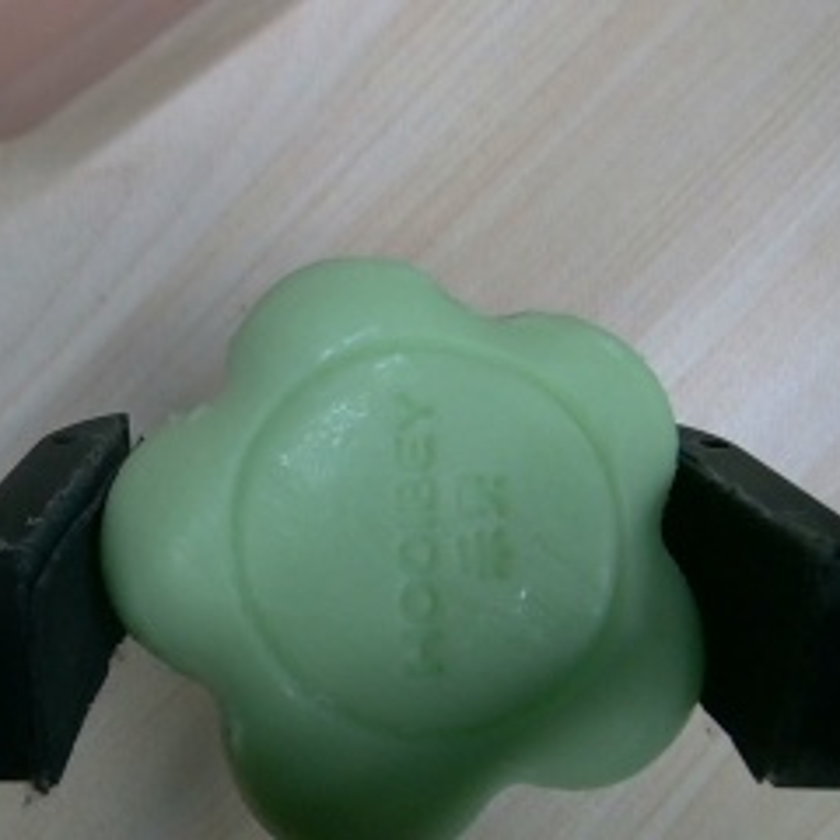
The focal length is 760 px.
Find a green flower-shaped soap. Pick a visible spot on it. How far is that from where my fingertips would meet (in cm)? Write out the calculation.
Where the fingertips would meet: pixel (376, 470), depth: about 11.4 cm
Green flower-shaped soap: pixel (390, 568), depth: about 7.2 cm
Forward = object depth - fingertip depth = 7.2 - 11.4 = -4.2 cm
Right of the fingertips: about -0.2 cm
Down from the fingertips: about 0.7 cm
Distance = sqrt(forward^2 + right^2 + down^2) = sqrt((-4.2)^2 + (-0.2)^2 + 0.7^2) = 4.3 cm
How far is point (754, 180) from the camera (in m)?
0.148
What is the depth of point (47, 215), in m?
0.138
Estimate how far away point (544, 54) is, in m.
0.146
